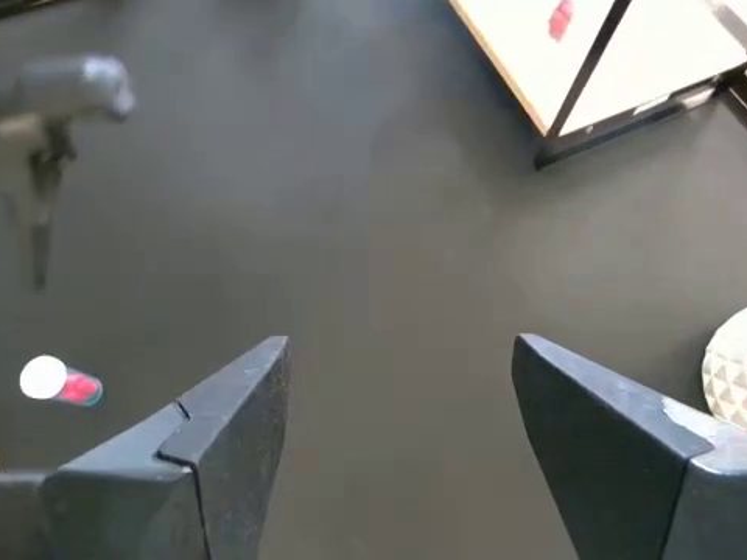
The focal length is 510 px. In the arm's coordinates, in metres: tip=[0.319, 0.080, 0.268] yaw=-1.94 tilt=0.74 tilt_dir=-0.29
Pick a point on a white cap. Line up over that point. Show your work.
White cap: at (45, 372)
Spot straight below the gripper: (412, 445)
Error right in the picture ≈ -0.239 m
Error up in the picture ≈ 0.042 m
Picture right, in the arm's axes = (cos(yaw), sin(yaw)) = (cos(-1.94), sin(-1.94)) = (-0.361, -0.933)
Picture up, in the arm's axes = (-sin(yaw), cos(yaw)) = (0.933, -0.361)
Move = error right × picture right + error up × picture up = -0.239 × (-0.361, -0.933) + 0.042 × (0.933, -0.361) = (0.125, 0.208) m
Target = tip + move = (0.319, 0.080) + (0.125, 0.208) = (0.444, 0.288) m
Length of the move = √(0.125² + 0.208²) = 0.243 m
Already lined up (within 0.02 m)? 0.243 ≥ 0.02, so no
